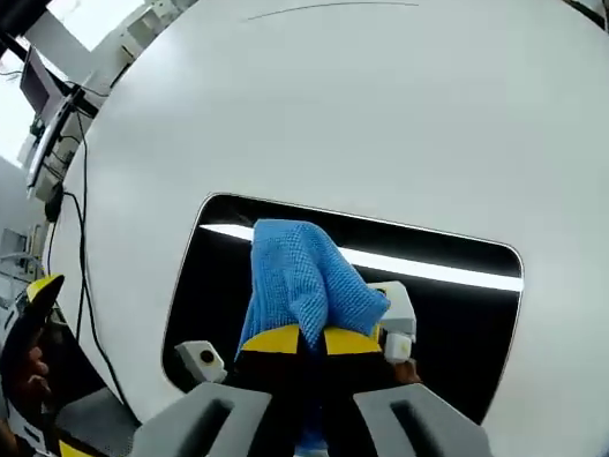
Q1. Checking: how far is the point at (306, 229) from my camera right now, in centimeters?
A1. Close to 12 centimeters.

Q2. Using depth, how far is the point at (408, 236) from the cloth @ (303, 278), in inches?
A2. Roughly 3 inches.

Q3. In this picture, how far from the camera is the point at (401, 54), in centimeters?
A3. It's about 18 centimeters away.

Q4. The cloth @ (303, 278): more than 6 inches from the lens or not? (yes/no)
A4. no

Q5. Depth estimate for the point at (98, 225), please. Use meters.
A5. The camera is 0.24 meters from the point at (98, 225).

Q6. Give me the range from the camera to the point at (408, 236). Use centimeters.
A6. Its depth is about 13 centimeters.

